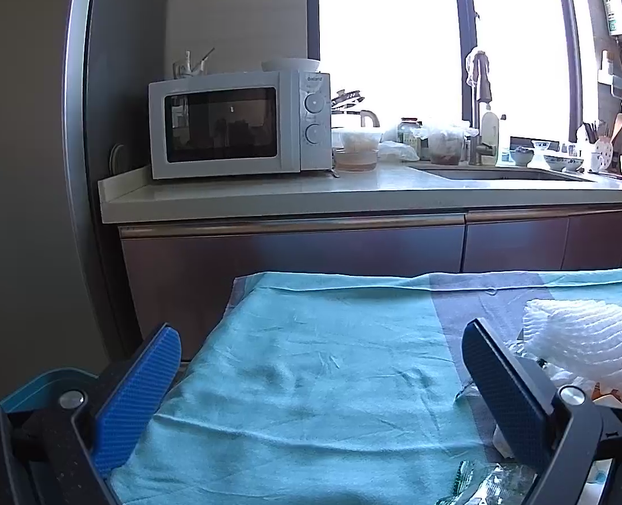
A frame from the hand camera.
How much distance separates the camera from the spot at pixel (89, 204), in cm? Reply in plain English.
About 58.1 centimeters.
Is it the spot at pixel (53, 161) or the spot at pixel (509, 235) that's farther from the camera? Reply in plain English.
The spot at pixel (509, 235) is further.
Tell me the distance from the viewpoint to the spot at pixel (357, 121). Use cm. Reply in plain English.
Looks like 107.9 centimeters.
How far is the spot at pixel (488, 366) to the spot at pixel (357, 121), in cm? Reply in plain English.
I'd say 109.7 centimeters.
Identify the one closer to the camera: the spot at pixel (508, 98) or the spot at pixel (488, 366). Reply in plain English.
The spot at pixel (488, 366) is in front.
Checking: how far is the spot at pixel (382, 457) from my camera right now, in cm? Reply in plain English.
19.9 centimeters.
